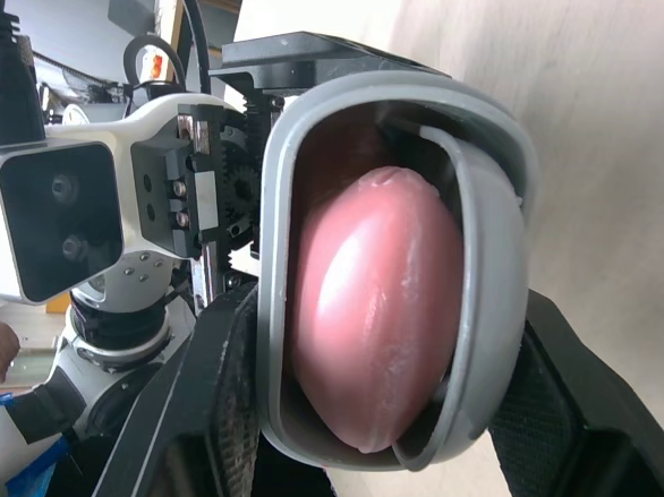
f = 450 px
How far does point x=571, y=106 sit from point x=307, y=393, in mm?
roughly 125 millimetres
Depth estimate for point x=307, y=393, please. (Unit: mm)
roughly 70 millimetres
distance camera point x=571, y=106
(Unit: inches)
roughly 5.5 inches
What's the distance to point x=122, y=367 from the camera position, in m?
roughly 0.291 metres
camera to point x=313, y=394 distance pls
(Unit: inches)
roughly 2.7 inches
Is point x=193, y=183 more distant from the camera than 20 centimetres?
no
